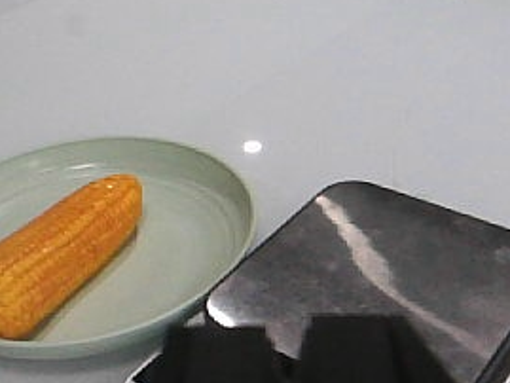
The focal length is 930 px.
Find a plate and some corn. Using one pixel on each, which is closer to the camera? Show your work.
Plate: pixel (198, 220), depth ≈ 56.2 cm
Corn: pixel (29, 273), depth ≈ 47.2 cm
Depths: 47.2 < 56.2
Closer to the camera: corn
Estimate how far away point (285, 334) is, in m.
0.43
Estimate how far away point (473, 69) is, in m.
0.74
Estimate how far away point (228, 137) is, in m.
0.67
